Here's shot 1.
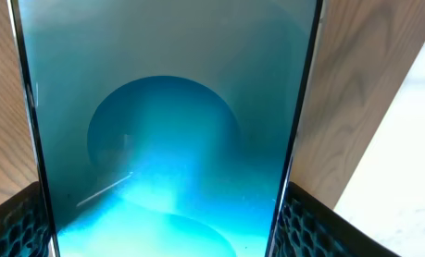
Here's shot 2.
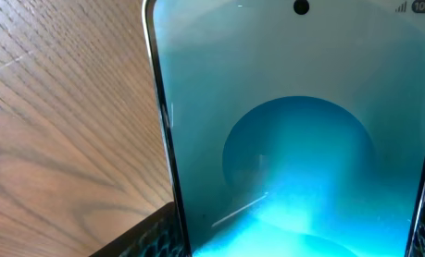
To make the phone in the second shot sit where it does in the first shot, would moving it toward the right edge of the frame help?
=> No
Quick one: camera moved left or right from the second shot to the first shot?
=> Right
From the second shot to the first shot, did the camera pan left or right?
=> Right
